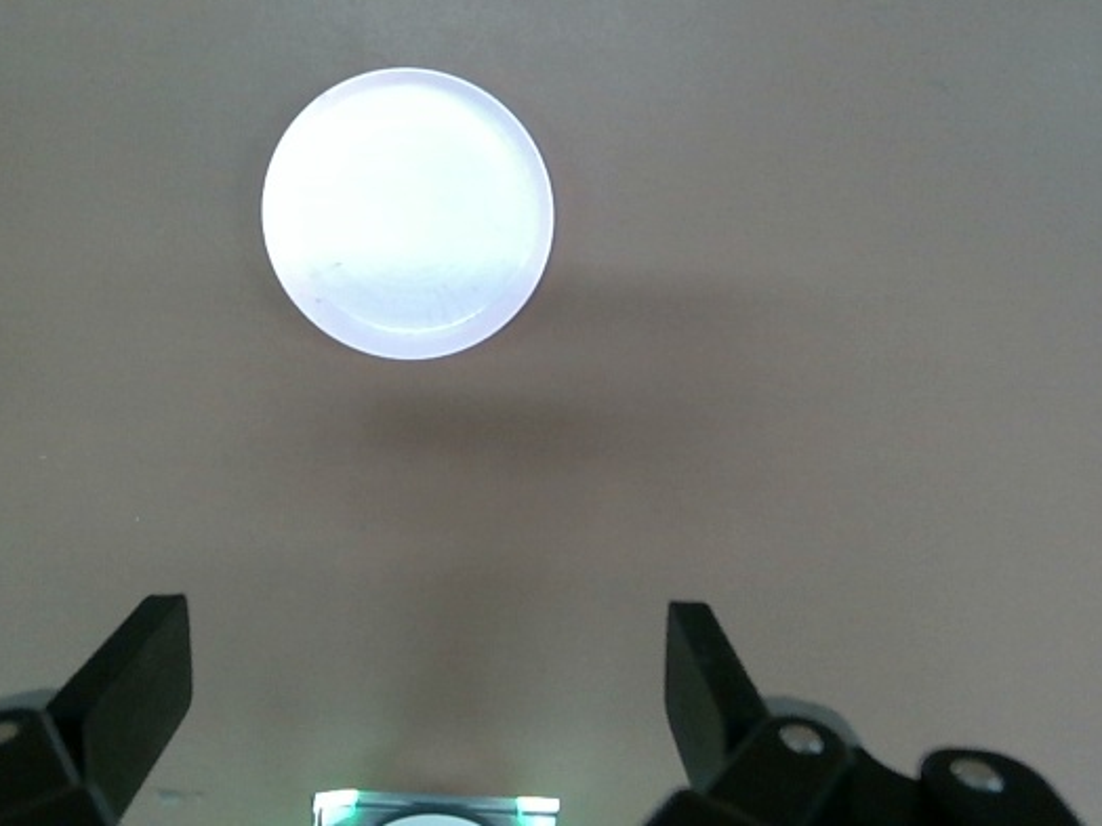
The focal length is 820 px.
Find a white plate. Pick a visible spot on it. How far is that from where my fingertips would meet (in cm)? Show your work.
Where the fingertips would meet: pixel (435, 621), depth ≈ 16.4 cm
White plate: pixel (406, 207), depth ≈ 52.7 cm
Ahead = object depth − fingertip depth = 52.7 − 16.4 = 36.3 cm
Right of the fingertips ≈ -4.2 cm
Down from the fingertips ≈ -13.6 cm
Straight-line distance = √(ahead² + right² + down²) = √(36.3² + (-4.2)² + (-13.6)²) = 39.0 cm
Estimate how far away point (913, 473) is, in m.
0.580
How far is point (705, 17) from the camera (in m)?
0.506
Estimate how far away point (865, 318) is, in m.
0.552
